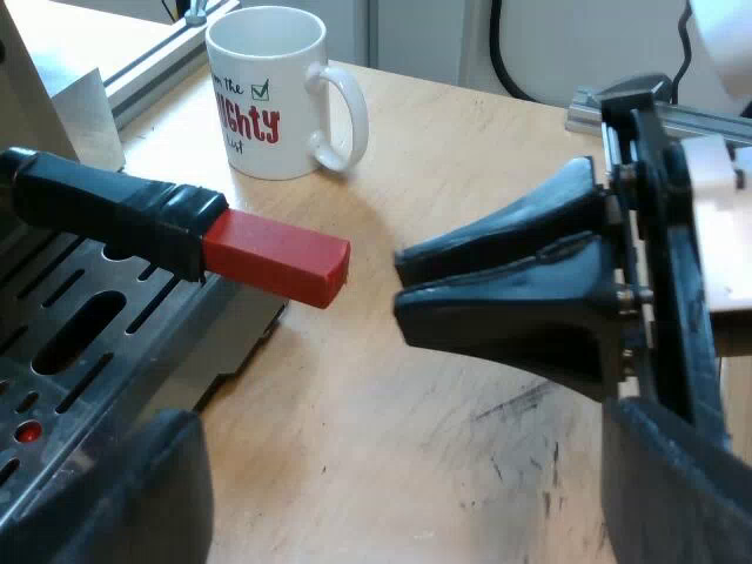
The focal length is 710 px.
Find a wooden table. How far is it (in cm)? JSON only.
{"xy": [388, 447], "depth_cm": 36.0}
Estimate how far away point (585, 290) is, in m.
0.20
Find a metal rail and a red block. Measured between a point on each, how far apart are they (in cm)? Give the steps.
Metal rail: pixel (693, 118), depth ≈ 56.7 cm
Red block: pixel (276, 255), depth ≈ 23.1 cm
Gap in the image plane ≈ 30.7 cm
Depth gap = 56.7 - 23.1 = 33.6 cm
Straight-line distance = √(gap in the image plane² + depth gap²) = √(30.7² + 33.6²) = 45.5 cm
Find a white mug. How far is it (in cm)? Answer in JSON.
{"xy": [270, 94], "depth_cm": 47.3}
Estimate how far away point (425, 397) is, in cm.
38.3
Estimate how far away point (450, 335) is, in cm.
23.0
